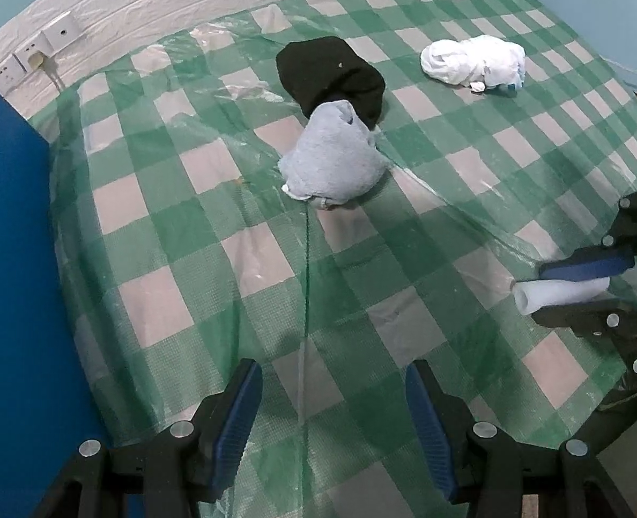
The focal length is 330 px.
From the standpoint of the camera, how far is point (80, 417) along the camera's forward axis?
4.59 inches

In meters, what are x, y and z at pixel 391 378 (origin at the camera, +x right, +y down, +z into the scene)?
(0.035, 0.057, 0.149)

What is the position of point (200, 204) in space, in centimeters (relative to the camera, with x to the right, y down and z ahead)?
(-6.7, -3.1, 17.7)

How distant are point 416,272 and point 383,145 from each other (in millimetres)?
90

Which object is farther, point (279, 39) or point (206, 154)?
point (279, 39)

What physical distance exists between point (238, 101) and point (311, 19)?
11.8 centimetres

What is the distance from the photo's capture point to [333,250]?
0.176 metres

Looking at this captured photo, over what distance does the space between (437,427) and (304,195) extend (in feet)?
0.394

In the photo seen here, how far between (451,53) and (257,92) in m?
0.151

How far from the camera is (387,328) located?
0.525 ft

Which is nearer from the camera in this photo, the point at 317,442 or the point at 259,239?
the point at 317,442

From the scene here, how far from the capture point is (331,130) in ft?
0.490

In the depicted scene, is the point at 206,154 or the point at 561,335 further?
the point at 206,154

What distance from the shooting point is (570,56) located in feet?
0.838

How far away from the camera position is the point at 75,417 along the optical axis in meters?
0.113

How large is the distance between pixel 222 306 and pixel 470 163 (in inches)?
7.20

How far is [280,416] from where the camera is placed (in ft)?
0.453

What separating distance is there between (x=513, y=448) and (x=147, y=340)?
0.506 ft

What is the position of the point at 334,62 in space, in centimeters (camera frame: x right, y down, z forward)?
(0.8, -11.5, 16.7)

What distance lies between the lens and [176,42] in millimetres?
217

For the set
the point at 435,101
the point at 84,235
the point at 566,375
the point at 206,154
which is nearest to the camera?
the point at 566,375

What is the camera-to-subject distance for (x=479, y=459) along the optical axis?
6.3cm

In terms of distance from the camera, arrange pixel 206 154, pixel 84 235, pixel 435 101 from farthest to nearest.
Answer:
1. pixel 435 101
2. pixel 206 154
3. pixel 84 235
